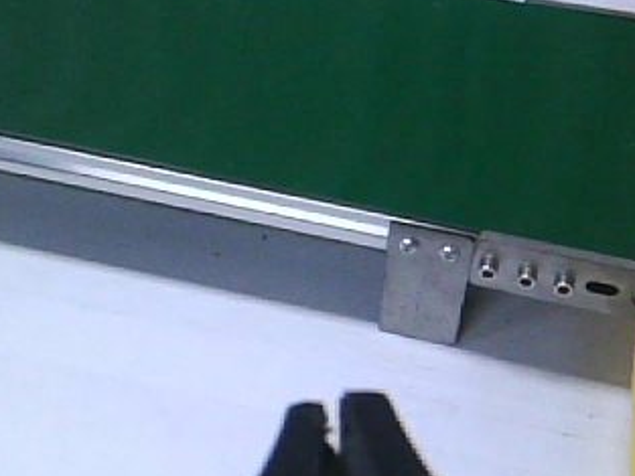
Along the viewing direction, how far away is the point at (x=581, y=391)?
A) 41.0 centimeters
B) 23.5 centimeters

A) 41.0 centimeters

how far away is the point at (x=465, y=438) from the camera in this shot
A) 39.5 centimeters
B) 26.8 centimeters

A) 39.5 centimeters

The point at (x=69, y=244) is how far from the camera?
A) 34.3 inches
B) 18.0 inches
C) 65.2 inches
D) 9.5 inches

B) 18.0 inches

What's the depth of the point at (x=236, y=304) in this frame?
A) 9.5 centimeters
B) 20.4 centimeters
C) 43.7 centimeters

C) 43.7 centimeters

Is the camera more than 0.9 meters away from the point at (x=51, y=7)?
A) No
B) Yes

A) No

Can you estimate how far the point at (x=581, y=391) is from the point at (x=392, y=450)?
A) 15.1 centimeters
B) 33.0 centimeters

B) 33.0 centimeters

